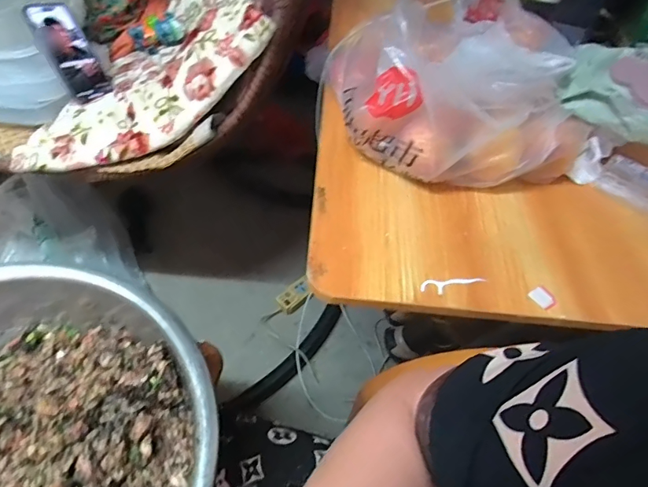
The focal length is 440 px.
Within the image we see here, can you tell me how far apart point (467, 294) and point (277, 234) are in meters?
1.107

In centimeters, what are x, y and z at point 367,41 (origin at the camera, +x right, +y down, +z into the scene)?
(5.9, -27.4, 58.7)

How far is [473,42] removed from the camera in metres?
0.526

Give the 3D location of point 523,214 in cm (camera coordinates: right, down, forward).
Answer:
(24.5, -3.6, 54.3)

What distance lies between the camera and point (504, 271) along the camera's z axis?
1.608 feet

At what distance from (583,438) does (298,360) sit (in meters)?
0.896

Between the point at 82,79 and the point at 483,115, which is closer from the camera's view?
the point at 483,115

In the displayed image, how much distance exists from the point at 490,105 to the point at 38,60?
0.699 metres

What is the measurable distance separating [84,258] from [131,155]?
559 mm

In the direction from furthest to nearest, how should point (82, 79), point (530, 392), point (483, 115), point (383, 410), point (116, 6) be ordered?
point (116, 6)
point (82, 79)
point (483, 115)
point (383, 410)
point (530, 392)

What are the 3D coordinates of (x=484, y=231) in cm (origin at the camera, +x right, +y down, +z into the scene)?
(19.1, -1.4, 52.5)

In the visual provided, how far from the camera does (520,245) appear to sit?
51.9 cm

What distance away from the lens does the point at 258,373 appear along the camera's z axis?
1066 millimetres

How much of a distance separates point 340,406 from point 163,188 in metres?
0.783

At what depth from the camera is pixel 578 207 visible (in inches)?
22.38

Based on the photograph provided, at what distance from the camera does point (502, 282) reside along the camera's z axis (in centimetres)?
47.9

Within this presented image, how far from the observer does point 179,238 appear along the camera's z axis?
1327 millimetres

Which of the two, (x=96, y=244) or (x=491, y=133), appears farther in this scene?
(x=96, y=244)

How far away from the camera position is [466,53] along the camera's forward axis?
51.8 centimetres

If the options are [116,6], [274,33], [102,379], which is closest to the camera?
[102,379]

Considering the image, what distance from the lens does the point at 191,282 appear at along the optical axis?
1.172 metres

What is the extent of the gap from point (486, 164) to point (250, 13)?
1.226ft

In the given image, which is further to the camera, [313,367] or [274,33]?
[313,367]
